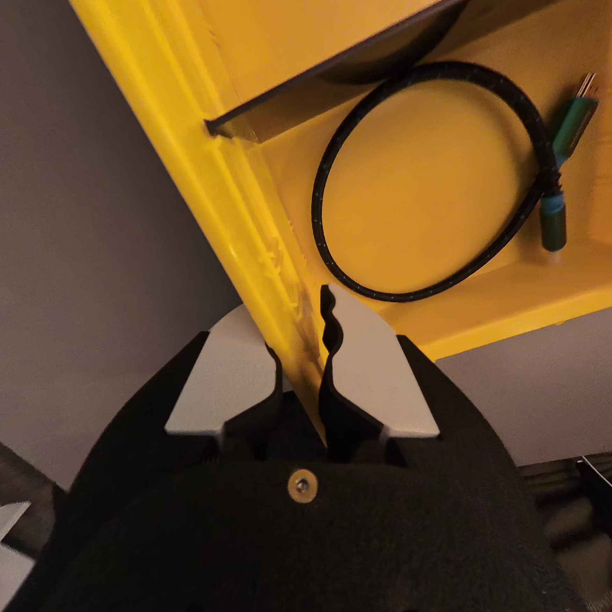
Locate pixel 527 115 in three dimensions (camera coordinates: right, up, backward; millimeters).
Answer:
(116, 99, -134)

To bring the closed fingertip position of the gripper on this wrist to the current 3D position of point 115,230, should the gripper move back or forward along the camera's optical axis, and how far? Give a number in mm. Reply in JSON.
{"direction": "forward", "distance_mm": 21}

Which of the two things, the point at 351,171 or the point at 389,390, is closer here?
the point at 389,390

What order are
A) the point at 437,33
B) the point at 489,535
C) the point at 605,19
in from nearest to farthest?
the point at 489,535, the point at 437,33, the point at 605,19

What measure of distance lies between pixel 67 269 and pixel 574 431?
1.600ft

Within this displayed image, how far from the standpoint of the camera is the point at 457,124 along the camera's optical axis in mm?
144

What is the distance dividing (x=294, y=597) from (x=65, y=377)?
0.274m

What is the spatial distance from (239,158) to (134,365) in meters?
0.197

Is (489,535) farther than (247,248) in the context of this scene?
No

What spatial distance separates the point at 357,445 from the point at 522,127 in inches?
7.53

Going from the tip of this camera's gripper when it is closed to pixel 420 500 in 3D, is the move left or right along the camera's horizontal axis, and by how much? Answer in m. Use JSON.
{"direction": "right", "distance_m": 0.022}

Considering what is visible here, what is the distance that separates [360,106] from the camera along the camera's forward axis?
0.435 feet

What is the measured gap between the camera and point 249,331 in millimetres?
94

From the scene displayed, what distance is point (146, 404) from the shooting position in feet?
0.223

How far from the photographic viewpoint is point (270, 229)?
0.113 metres

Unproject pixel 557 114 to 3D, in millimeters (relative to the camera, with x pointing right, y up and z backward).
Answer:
(140, 107, -143)

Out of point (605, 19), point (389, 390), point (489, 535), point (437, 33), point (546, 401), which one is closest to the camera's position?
point (489, 535)

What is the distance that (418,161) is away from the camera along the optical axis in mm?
152

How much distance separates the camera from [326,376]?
0.077 metres

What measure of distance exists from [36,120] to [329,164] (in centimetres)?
15.8

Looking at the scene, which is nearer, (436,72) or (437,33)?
(437,33)

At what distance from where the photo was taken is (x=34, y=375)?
218mm

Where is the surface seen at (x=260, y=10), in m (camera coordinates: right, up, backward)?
(-0.021, 0.136, -0.119)

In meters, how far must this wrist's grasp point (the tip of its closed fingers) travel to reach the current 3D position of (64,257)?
0.164

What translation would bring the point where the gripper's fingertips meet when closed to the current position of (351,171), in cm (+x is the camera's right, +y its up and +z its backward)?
(2.9, 7.2, -0.9)

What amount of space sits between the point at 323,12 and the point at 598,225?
204 millimetres

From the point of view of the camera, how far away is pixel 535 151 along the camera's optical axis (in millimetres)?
143
